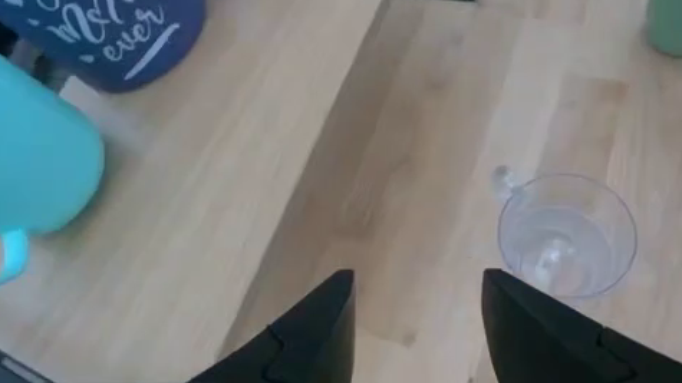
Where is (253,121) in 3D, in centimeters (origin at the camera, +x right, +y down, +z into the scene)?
(-4.8, -3.8, 26.3)

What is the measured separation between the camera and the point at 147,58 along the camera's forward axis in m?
0.286

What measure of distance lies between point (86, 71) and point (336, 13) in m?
0.150

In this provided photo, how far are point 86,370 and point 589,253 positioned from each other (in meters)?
0.312

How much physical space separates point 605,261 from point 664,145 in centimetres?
10.1

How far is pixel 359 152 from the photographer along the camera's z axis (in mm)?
406

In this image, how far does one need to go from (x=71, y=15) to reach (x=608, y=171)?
1.157ft

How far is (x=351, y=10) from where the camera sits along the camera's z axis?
0.898ft

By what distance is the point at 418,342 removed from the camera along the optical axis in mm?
325

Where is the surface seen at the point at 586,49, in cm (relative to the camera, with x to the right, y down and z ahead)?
(20.5, -11.9, 37.6)

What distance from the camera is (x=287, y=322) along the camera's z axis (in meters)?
0.077

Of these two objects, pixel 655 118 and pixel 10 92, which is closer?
pixel 10 92

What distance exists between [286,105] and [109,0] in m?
0.104

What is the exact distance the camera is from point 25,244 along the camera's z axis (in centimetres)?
24.8

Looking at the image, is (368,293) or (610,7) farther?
(610,7)

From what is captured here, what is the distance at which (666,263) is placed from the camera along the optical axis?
29.3cm

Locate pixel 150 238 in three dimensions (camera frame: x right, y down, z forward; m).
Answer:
(-0.100, 0.025, 0.252)

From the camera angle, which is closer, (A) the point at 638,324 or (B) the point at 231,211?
(B) the point at 231,211

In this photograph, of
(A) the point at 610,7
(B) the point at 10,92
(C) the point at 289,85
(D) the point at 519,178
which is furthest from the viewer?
(A) the point at 610,7

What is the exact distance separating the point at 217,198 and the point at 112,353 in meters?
0.090

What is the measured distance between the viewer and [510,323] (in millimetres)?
84

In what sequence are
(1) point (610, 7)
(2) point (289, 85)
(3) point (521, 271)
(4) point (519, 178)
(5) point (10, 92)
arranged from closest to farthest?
(5) point (10, 92) → (2) point (289, 85) → (3) point (521, 271) → (4) point (519, 178) → (1) point (610, 7)

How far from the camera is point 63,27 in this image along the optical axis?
25.5cm
